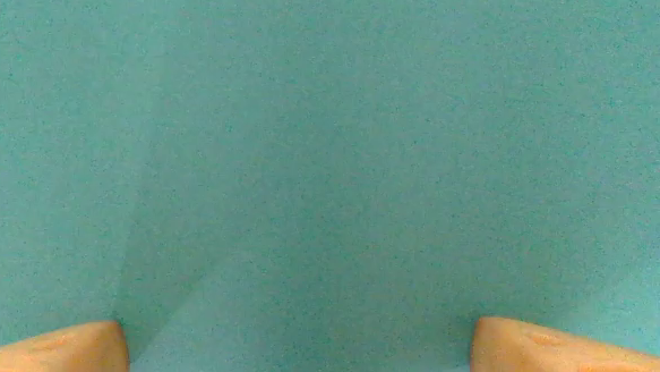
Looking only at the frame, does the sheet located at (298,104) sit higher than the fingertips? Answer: Yes
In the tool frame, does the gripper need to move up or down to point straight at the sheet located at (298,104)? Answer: Up
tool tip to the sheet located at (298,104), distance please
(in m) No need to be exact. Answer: About 0.05 m
